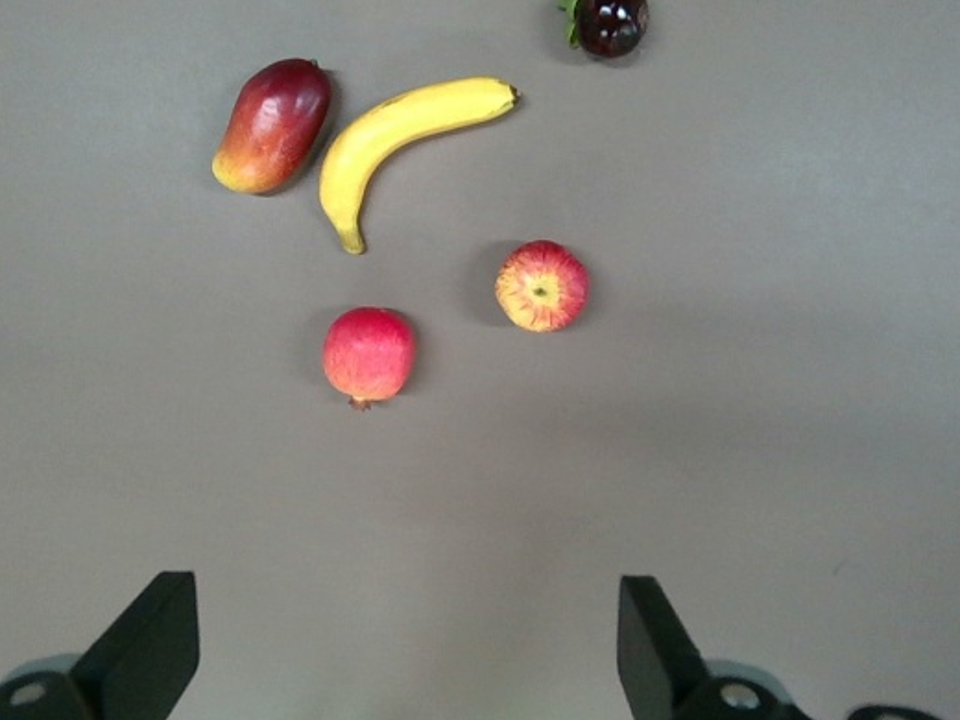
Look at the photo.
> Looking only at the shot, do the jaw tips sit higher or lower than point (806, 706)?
higher
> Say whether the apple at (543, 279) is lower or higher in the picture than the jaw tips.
higher
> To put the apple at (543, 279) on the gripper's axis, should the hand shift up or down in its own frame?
up
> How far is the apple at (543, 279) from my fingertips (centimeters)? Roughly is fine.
42
